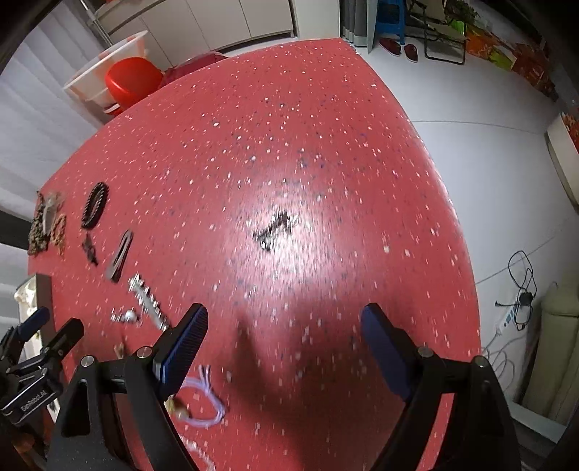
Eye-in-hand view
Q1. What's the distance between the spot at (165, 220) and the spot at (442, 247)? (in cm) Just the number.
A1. 24.3

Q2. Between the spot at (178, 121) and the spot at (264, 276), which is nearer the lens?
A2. spot at (264, 276)

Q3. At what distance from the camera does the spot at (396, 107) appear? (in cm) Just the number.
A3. 17.8

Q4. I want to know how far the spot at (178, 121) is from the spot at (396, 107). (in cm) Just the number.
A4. 24.9

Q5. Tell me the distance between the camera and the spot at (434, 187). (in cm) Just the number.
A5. 15.8

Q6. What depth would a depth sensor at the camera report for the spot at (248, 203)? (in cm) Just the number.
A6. 17.8

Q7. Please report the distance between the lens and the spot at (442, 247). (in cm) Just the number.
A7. 14.8

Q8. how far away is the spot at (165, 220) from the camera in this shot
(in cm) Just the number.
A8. 18.7

